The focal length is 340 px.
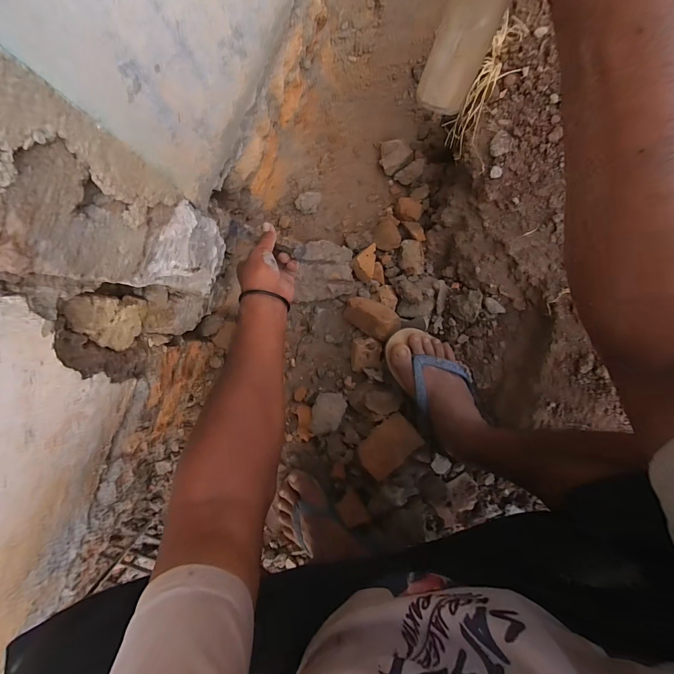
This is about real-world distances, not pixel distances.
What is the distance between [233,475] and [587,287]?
0.33 m

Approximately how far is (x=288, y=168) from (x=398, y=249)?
27.9 cm

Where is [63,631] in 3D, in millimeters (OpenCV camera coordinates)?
(-260, 279, 349)

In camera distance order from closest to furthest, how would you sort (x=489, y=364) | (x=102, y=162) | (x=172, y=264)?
(x=102, y=162) < (x=172, y=264) < (x=489, y=364)

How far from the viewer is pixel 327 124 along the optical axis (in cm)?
69.7

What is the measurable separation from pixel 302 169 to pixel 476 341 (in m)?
0.49

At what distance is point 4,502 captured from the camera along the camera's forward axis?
337mm

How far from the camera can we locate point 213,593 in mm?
251

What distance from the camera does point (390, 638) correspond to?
27.9 cm

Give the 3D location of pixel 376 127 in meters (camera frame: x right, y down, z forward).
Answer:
(0.086, -0.446, 0.705)

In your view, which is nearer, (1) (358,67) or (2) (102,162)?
(2) (102,162)

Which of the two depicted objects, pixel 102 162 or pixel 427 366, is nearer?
pixel 102 162

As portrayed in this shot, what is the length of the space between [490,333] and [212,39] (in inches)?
22.48

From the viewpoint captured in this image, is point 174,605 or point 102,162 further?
point 174,605

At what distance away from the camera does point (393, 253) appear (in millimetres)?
681

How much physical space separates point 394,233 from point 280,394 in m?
0.42

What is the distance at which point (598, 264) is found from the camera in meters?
0.22

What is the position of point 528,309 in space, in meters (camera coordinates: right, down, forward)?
(0.324, -0.048, 0.571)

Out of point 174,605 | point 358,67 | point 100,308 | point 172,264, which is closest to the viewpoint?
point 174,605

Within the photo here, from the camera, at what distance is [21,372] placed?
11.55 inches

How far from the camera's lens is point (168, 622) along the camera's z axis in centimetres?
23.5

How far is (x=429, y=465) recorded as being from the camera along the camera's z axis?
0.63 meters

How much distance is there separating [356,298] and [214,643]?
1.766 feet
